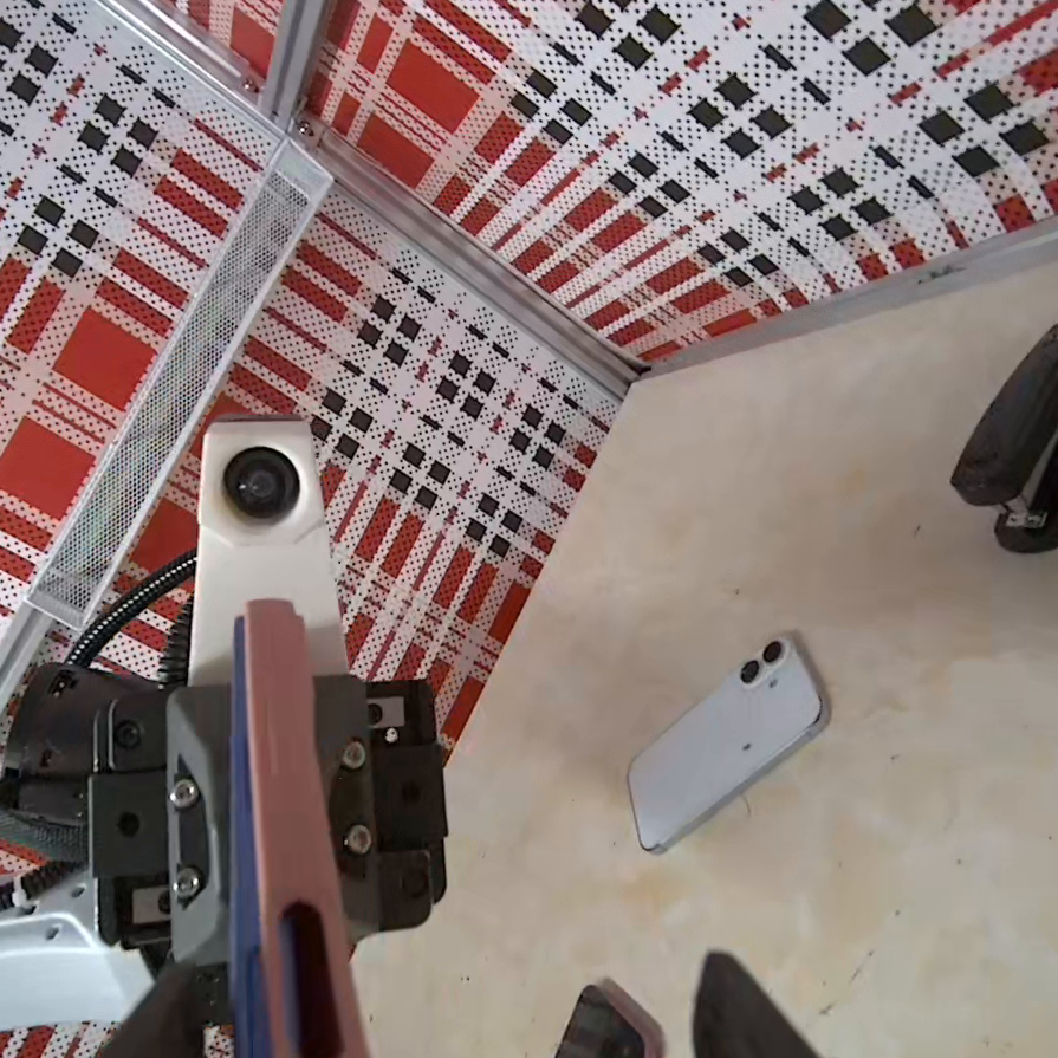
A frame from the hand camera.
A point further along the ray from the white phone past the black stapler lies on which side of the black stapler, left or right?
=> right
If a box is put right beside the white phone on its left-hand side in the picture, is it horizontally closer to the black stapler than the white phone is?
=> no
Sorting the white phone and the black stapler by pixel row counted from the top, smallest first, which ends up first in the list: the black stapler or the white phone?
=> the black stapler
